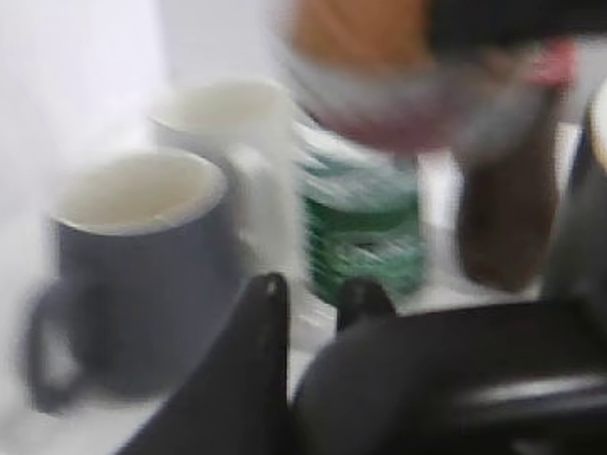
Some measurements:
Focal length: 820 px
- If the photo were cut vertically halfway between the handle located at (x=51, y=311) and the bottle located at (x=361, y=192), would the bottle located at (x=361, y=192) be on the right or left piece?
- right
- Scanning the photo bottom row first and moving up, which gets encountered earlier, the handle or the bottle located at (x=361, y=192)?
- the handle
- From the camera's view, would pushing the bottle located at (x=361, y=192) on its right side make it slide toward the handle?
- yes
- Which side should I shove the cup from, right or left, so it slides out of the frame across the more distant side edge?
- left
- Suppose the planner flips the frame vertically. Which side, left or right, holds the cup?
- left
